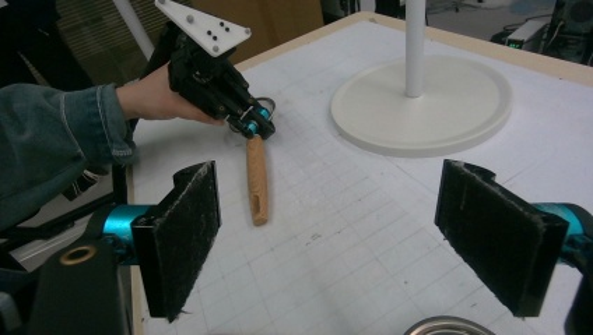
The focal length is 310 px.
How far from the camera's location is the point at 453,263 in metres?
0.225

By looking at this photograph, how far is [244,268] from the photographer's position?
10.46 inches

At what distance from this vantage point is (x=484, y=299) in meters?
0.203

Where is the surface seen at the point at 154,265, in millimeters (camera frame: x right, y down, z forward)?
(-30, 21, 64)

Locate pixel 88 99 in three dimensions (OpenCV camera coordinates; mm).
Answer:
(-244, -79, 354)

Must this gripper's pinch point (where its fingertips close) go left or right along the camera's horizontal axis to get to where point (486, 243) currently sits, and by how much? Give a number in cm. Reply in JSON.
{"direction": "right", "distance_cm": 4.0}

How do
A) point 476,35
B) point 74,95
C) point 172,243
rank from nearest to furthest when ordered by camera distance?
point 172,243
point 74,95
point 476,35

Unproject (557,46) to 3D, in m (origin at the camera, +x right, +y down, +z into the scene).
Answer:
(1.121, -0.517, 1.300)

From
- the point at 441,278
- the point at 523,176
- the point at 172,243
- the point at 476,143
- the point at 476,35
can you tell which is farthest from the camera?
the point at 476,35

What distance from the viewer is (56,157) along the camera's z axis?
355 millimetres

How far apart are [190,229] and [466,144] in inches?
11.73

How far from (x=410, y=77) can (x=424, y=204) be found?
16.4 centimetres

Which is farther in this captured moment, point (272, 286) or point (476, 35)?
point (476, 35)

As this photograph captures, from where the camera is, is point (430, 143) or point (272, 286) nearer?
point (272, 286)

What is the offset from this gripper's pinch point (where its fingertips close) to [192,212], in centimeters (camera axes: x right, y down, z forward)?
(-3.6, 0.6, -3.3)

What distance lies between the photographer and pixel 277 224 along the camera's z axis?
11.51 inches

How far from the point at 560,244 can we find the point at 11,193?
1.587ft

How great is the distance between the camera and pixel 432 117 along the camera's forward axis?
13.14 inches

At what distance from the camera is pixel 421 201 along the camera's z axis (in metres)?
0.271

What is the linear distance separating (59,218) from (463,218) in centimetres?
171.0

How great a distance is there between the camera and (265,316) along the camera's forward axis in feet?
0.757

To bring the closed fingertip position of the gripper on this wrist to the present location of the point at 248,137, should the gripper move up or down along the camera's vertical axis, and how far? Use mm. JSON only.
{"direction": "up", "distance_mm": 41}

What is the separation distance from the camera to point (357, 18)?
0.660 metres

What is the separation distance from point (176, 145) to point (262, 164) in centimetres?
17.7

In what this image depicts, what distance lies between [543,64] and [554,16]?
49.45 inches

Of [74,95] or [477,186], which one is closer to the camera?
[477,186]

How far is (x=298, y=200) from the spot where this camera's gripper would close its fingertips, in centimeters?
19.9
